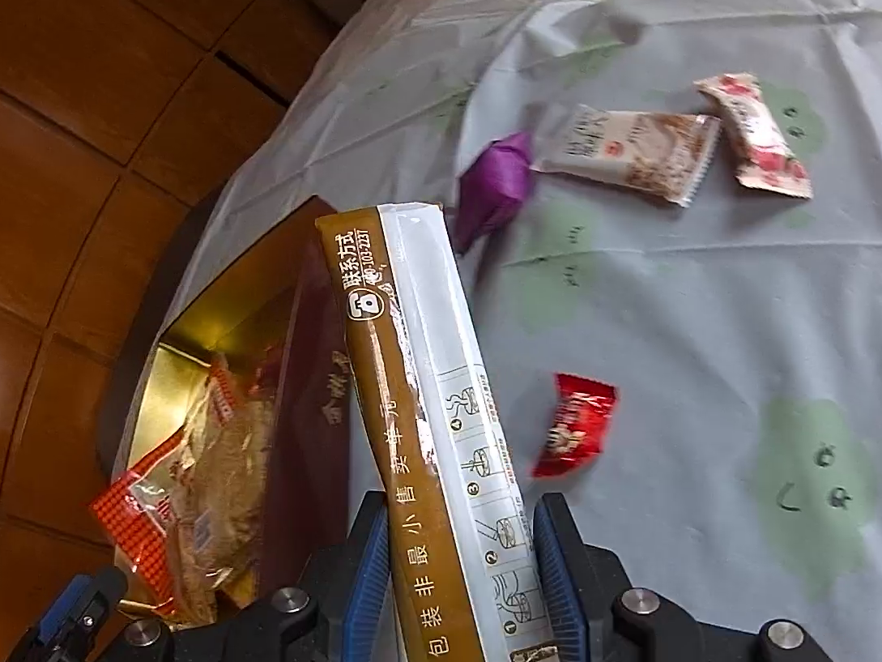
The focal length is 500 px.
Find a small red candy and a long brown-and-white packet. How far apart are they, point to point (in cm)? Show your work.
Small red candy: pixel (572, 426), depth ≈ 17.5 cm
Long brown-and-white packet: pixel (429, 421), depth ≈ 12.2 cm
Gap in the image plane ≈ 4.8 cm
Depth gap = 17.5 − 12.2 = 5.3 cm
Total distance = √(gap in the image plane² + depth gap²) = √(4.8² + 5.3²) = 7.2 cm
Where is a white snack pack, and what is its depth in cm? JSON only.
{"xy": [627, 151], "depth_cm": 20.8}
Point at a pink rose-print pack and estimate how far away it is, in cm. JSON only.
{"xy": [754, 134], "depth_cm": 17.2}
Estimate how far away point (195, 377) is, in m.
0.466
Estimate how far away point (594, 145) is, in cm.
22.1
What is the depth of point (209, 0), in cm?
90.3
